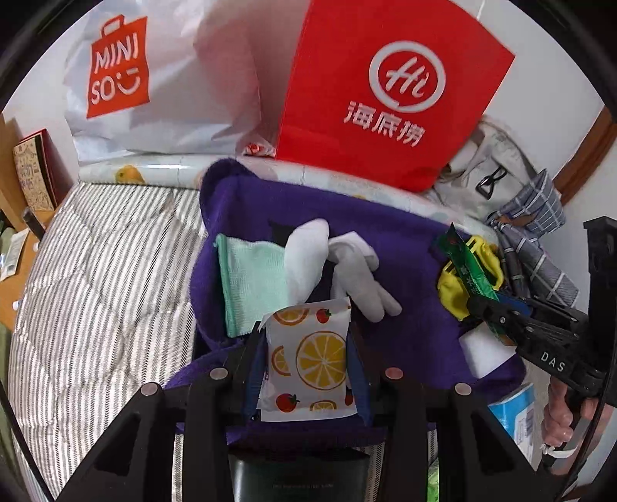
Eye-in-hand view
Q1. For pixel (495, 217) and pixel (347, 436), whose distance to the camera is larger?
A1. Pixel (495, 217).

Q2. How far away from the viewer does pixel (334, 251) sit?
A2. 6.7 inches.

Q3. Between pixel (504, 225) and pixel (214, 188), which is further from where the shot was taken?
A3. Pixel (504, 225).

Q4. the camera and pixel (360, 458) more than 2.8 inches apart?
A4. Yes.

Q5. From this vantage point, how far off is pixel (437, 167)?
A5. 10.4 inches.

